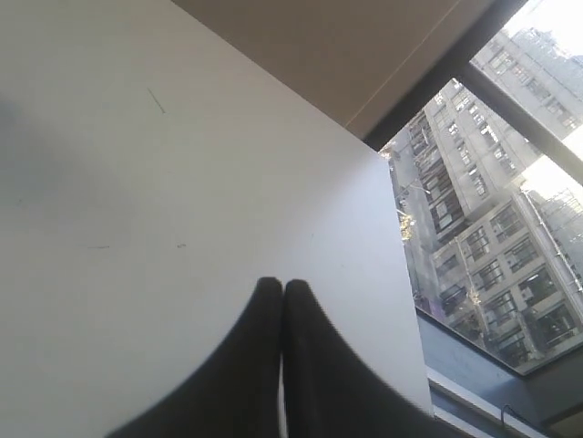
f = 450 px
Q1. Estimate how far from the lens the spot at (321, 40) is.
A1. 95.4 cm.

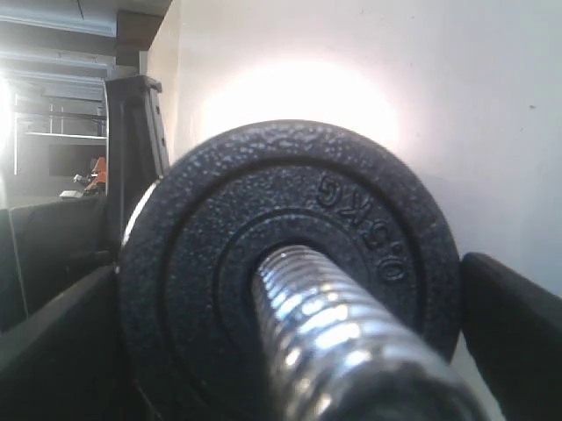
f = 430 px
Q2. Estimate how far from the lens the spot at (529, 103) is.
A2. 14.8 cm.

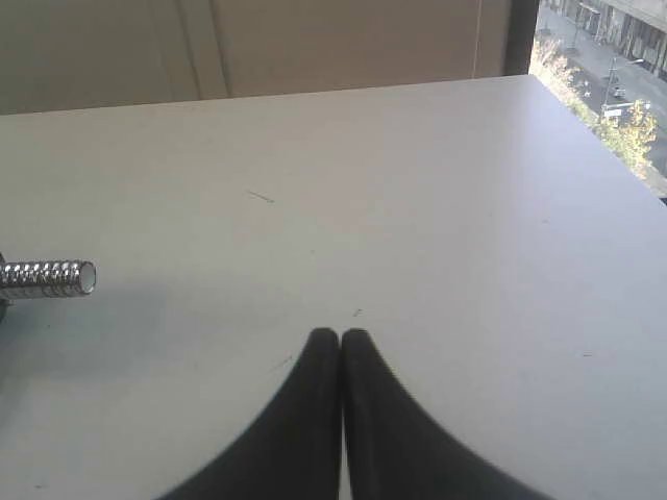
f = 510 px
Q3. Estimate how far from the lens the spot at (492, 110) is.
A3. 61.2 cm.

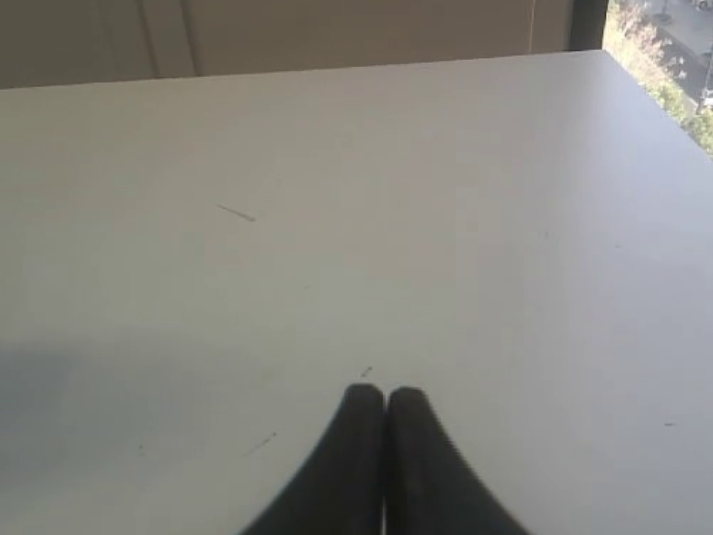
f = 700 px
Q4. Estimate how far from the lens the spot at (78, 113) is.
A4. 67.0 cm.

